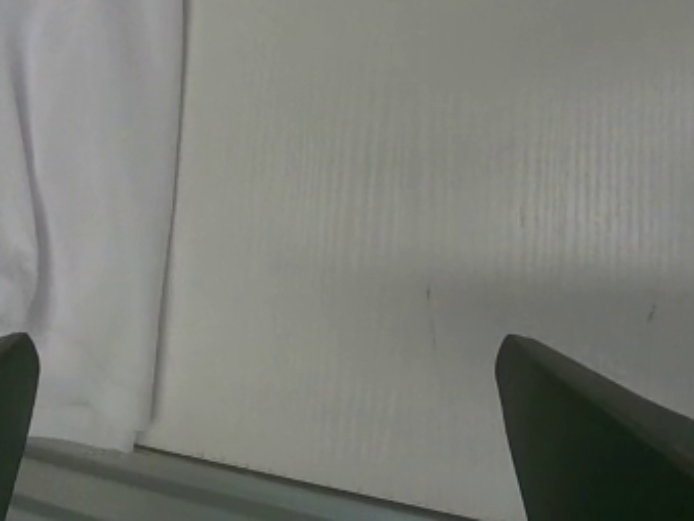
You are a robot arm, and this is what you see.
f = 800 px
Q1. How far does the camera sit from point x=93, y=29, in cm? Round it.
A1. 38

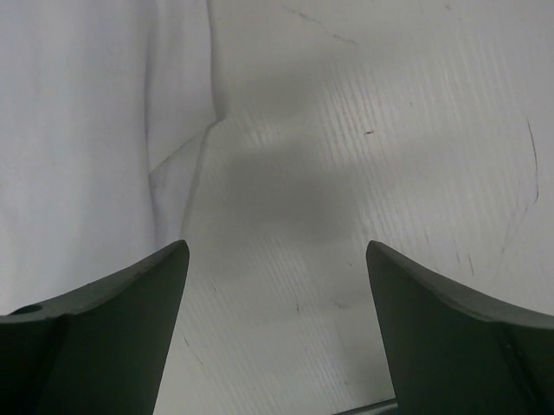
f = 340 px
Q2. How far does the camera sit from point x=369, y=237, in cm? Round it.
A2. 21

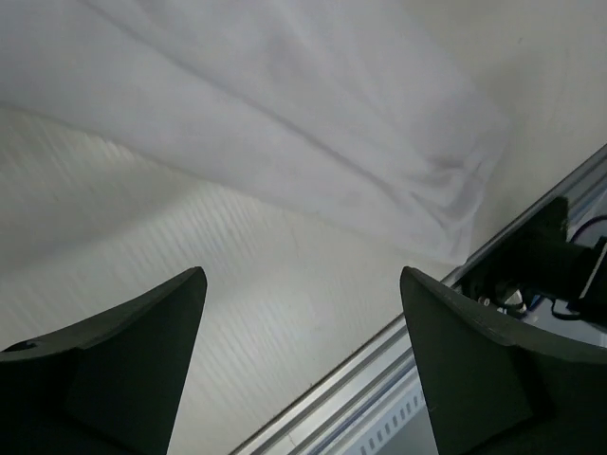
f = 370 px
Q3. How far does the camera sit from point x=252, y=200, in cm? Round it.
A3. 23

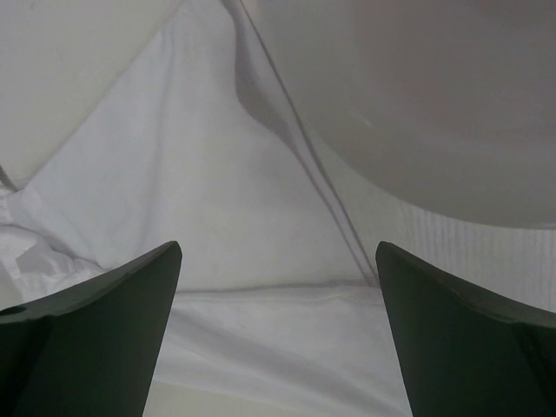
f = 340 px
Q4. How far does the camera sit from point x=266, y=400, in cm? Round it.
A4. 33

